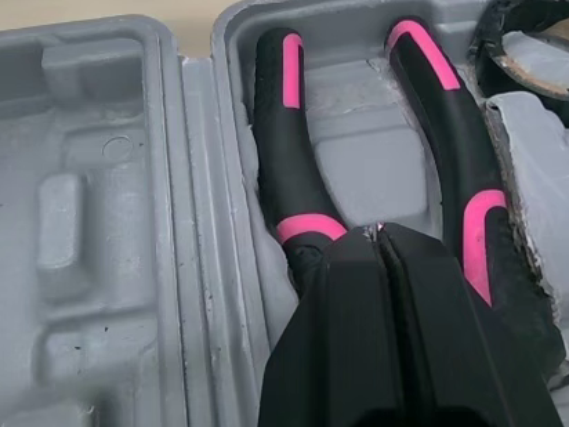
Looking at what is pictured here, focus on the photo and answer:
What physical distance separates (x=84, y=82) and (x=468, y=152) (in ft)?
0.319

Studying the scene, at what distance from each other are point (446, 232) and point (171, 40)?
82 millimetres

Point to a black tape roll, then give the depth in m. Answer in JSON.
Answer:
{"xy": [555, 46], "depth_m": 0.143}

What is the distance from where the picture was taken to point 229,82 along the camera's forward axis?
0.437 ft

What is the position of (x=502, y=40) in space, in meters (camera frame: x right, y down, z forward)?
(0.057, -0.045, 0.137)

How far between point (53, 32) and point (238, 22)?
4.7cm

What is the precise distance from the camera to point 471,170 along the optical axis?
11.3 centimetres

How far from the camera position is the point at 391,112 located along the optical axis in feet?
0.450

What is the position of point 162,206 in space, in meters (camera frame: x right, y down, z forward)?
(-0.025, -0.002, 0.112)

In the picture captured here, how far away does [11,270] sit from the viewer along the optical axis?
0.393 ft

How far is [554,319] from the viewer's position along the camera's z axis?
0.309 ft

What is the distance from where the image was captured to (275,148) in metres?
0.120

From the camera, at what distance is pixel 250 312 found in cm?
10.0

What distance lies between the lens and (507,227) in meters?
0.104

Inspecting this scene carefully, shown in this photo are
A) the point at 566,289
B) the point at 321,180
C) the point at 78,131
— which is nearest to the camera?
the point at 566,289

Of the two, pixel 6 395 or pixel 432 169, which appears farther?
pixel 432 169

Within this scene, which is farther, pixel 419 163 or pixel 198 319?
pixel 419 163

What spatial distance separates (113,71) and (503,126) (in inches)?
3.82
